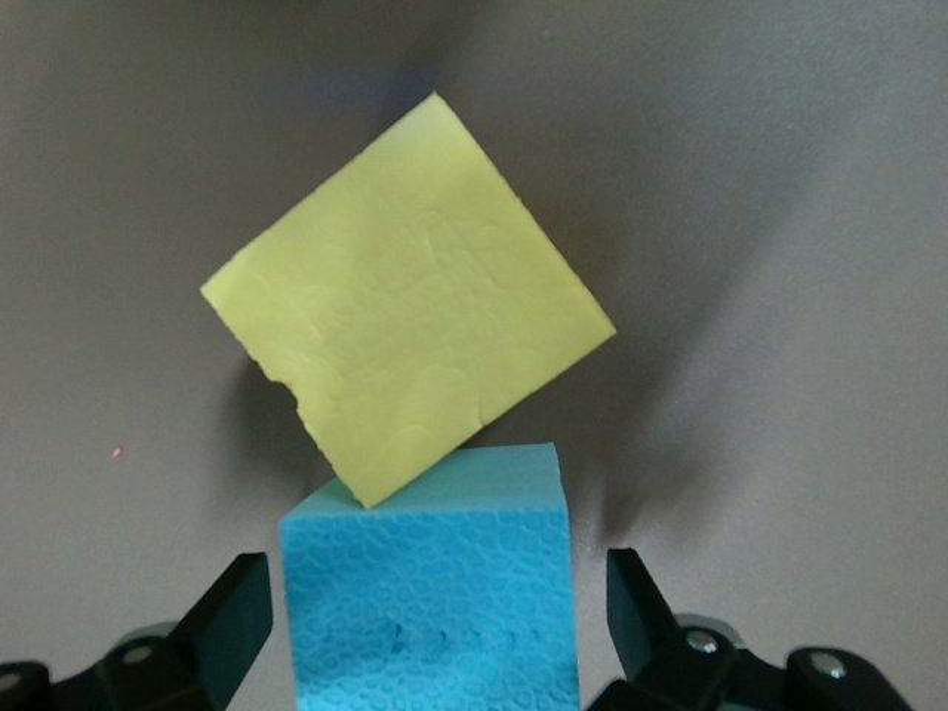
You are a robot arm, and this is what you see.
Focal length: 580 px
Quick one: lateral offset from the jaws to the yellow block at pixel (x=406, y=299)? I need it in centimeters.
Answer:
0.3 centimetres to the left, roughly.
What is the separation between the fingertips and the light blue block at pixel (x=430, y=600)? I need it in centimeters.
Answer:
roughly 5.2 centimetres
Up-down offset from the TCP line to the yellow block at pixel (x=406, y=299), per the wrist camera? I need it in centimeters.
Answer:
Looks like 7.7 centimetres up.
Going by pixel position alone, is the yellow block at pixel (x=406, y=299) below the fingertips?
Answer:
No.
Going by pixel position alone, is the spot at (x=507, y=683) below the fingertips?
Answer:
Yes.
